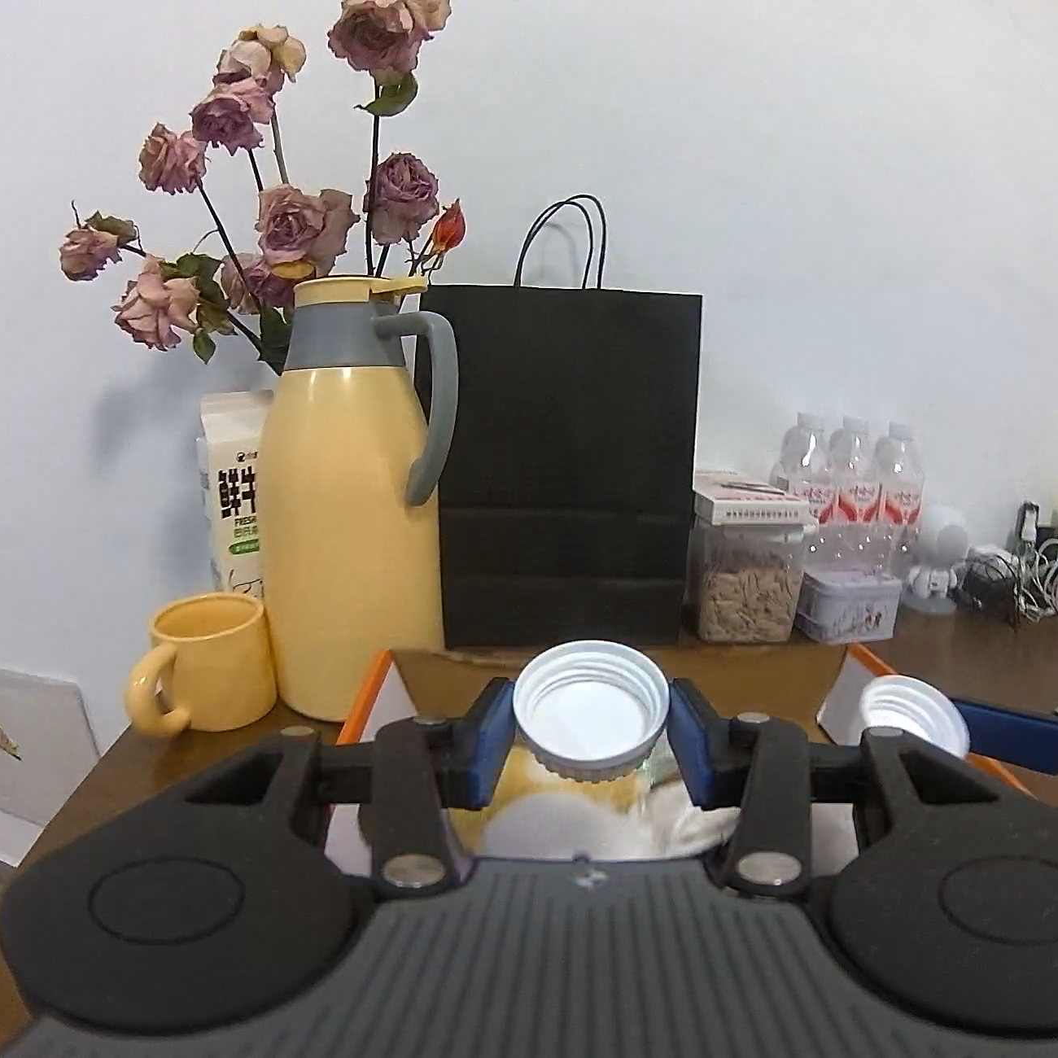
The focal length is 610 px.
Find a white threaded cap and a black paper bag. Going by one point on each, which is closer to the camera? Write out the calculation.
White threaded cap: pixel (592, 709), depth ~ 13.9 cm
Black paper bag: pixel (571, 465), depth ~ 53.7 cm
Depths: 13.9 < 53.7
Closer: white threaded cap
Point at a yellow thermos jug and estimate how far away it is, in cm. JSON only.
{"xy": [350, 522], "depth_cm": 37.6}
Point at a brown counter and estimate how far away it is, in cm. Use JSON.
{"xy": [1005, 652], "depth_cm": 55.7}
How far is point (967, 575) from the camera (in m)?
0.697
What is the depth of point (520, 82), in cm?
52.4
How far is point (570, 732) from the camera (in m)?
0.134
